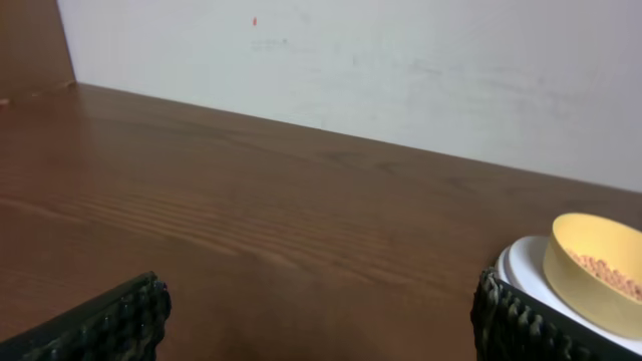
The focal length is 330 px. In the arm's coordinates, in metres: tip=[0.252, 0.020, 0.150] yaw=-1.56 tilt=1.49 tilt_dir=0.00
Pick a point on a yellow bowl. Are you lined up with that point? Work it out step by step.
Yellow bowl: at (587, 234)
Where the gripper would land, going straight down: below the picture
Gap right in the picture: about 0.288 m
Gap up in the picture: about 0.192 m
Picture right, in the arm's axes = (cos(yaw), sin(yaw)) = (cos(-1.56), sin(-1.56)) = (0.011, -1.000)
Picture up, in the arm's axes = (-sin(yaw), cos(yaw)) = (1.000, 0.011)
Move = gap right * picture right + gap up * picture up = 0.288 * (0.011, -1.000) + 0.192 * (1.000, 0.011) = (0.195, -0.286) m
Target = tip + move = (0.252, 0.020) + (0.195, -0.286) = (0.447, -0.266) m
Distance to move = sqrt(0.195^2 + (-0.286)^2) = 0.346 m
Lined up (within 0.02 m)? 0.346 >= 0.02, so no
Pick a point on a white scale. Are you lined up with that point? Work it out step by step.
White scale: at (520, 271)
Where the gripper would land, going straight down: below the picture
Gap right in the picture: about 0.210 m
Gap up in the picture: about 0.158 m
Picture right, in the arm's axes = (cos(yaw), sin(yaw)) = (cos(-1.56), sin(-1.56)) = (0.011, -1.000)
Picture up, in the arm's axes = (-sin(yaw), cos(yaw)) = (1.000, 0.011)
Move = gap right * picture right + gap up * picture up = 0.210 * (0.011, -1.000) + 0.158 * (1.000, 0.011) = (0.160, -0.208) m
Target = tip + move = (0.252, 0.020) + (0.160, -0.208) = (0.412, -0.188) m
Distance to move = sqrt(0.160^2 + (-0.208)^2) = 0.262 m
Lined up (within 0.02 m)? 0.262 >= 0.02, so no
